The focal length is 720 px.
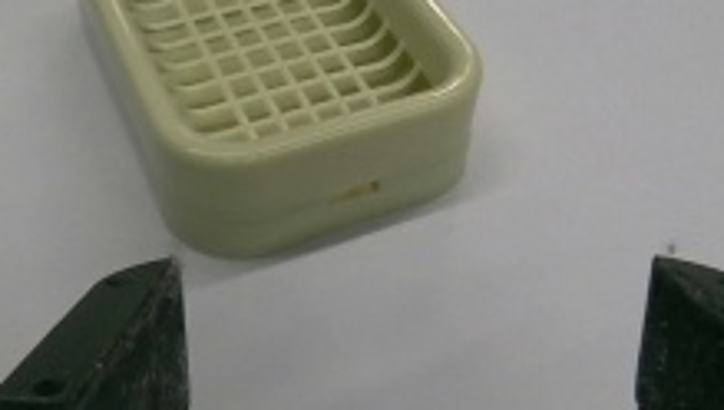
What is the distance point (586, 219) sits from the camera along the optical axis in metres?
0.196

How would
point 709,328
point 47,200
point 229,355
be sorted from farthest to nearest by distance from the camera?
1. point 47,200
2. point 229,355
3. point 709,328

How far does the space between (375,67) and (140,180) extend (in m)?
0.071

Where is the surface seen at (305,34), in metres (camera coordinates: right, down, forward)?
(-0.016, -0.049, 0.211)

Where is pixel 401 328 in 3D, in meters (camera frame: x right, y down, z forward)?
(0.009, 0.030, 0.169)

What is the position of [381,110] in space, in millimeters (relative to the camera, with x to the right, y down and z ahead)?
(5, -22, 171)

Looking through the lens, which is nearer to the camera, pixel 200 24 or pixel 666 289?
pixel 666 289

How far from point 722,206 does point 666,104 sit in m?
0.042

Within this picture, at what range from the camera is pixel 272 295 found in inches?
6.78

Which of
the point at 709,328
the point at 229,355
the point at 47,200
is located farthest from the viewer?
the point at 47,200

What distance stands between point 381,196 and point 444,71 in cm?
3.6

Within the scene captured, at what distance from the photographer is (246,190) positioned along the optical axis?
16.3 centimetres

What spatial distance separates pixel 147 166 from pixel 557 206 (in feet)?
0.362

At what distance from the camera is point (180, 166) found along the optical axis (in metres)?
0.160

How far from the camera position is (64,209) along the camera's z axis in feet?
0.605

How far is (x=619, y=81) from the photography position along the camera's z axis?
0.236 meters

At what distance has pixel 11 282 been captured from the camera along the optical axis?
169mm

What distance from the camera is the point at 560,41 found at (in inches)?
9.75

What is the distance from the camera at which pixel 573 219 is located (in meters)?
0.196

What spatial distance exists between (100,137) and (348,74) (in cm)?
7.2

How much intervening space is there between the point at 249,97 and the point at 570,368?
0.106 m

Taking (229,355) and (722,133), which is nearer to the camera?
(229,355)

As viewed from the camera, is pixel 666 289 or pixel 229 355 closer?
pixel 666 289
